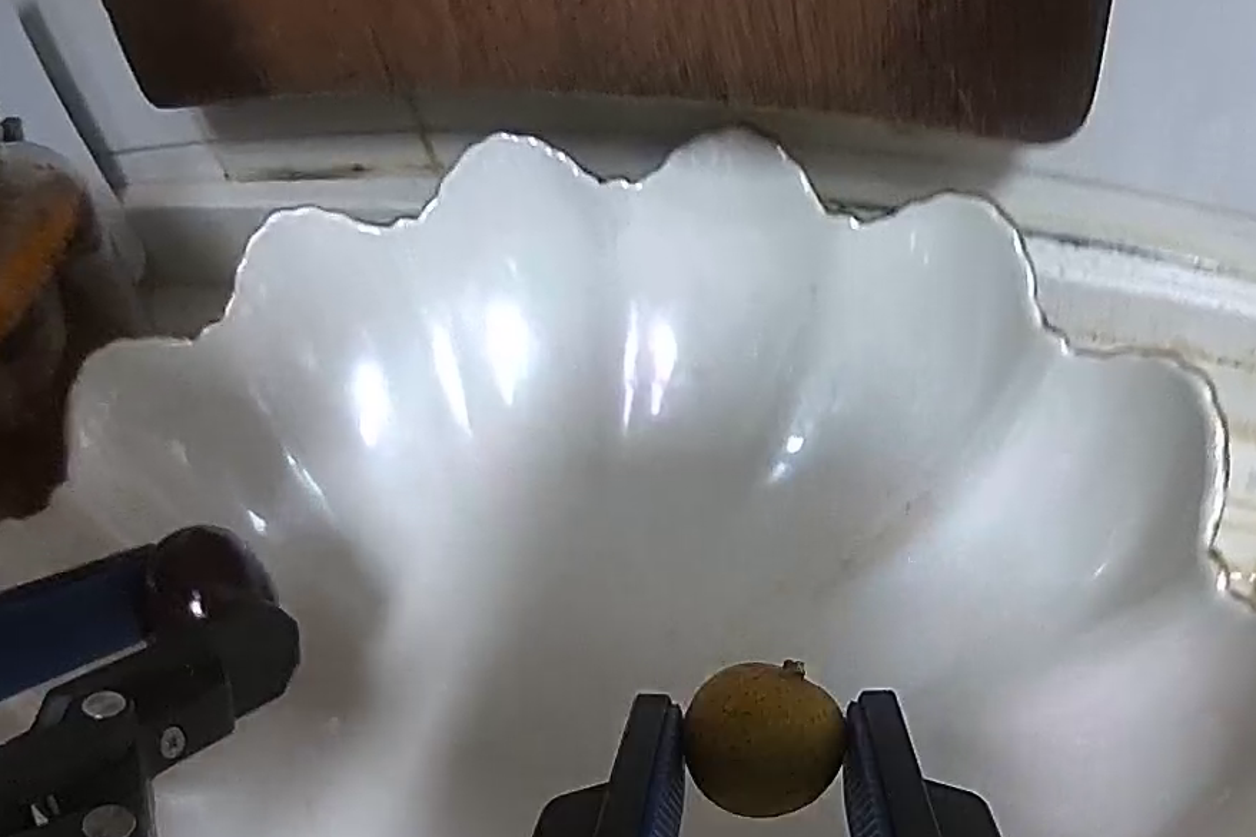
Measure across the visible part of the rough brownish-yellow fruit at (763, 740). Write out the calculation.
Actual size ≈ 2.1 cm
Edge pixels: (761, 662), (766, 815)
Size in pixels = √((766 - 761)² + (815 - 662)²) = 153 px
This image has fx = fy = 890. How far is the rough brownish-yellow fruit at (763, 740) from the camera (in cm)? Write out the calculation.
Depth = focal length × actual size / size in pixels = 890 × 2.1 / 153 = 12.2 cm
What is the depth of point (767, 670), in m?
0.12
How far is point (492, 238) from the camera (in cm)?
21.4
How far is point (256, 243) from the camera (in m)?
0.20
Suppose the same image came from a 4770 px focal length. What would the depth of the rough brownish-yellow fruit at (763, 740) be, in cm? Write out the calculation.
Depth = focal length × actual size / size in pixels = 4770 × 2.1 / 153 = 65.5 cm
